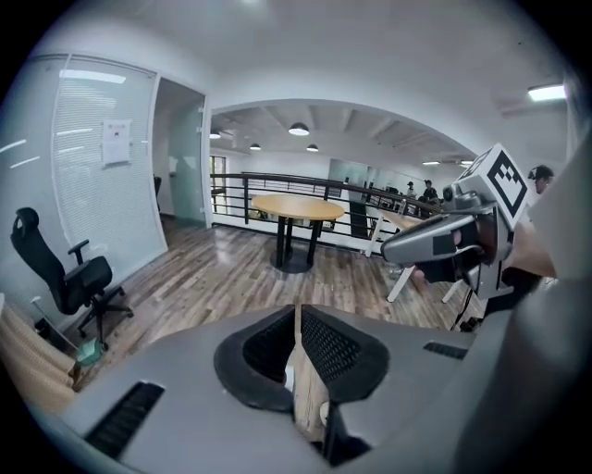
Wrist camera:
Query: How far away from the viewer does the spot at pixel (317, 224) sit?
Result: 149.1 centimetres.
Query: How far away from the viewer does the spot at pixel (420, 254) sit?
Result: 12.1 centimetres.
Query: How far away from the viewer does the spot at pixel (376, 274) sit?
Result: 168.0 centimetres.
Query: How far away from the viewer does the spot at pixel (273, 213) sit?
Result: 109.2 centimetres.
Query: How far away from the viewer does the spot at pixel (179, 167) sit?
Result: 199.2 centimetres.
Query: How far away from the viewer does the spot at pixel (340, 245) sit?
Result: 221.0 centimetres.
